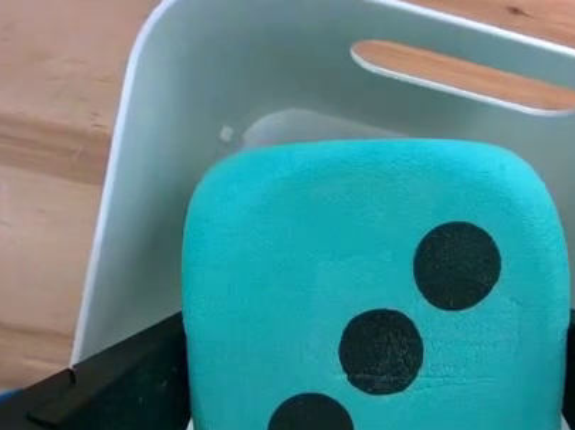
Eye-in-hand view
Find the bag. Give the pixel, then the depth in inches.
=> not found
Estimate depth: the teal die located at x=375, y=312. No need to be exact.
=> 3 inches
